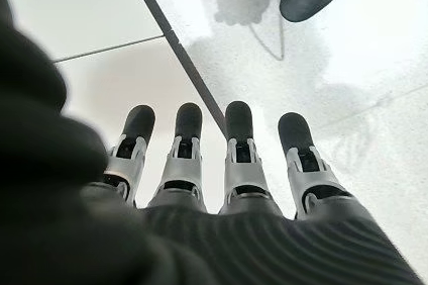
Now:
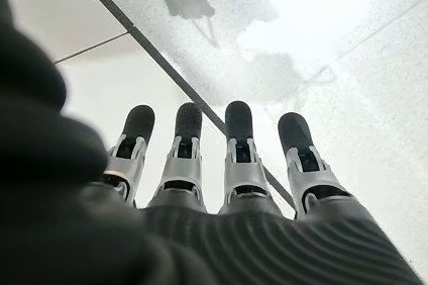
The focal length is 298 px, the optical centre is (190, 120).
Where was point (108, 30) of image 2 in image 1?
[143, 31]
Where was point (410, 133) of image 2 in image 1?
out of view
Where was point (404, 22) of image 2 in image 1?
out of view
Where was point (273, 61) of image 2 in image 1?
[304, 93]
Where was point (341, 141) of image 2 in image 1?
[360, 193]
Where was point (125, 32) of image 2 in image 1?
[160, 35]
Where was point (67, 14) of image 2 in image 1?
[106, 8]
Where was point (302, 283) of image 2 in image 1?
on the gripper
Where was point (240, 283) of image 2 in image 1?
on the gripper
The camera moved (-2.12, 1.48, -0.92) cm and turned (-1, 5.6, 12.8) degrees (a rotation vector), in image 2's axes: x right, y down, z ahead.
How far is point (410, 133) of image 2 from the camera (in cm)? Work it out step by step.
Match in image 1: out of view, so can't triangulate
Estimated depth ≈ 58.1 cm
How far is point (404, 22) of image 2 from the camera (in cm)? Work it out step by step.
Match in image 1: out of view, so can't triangulate
Estimated depth ≈ 51.2 cm
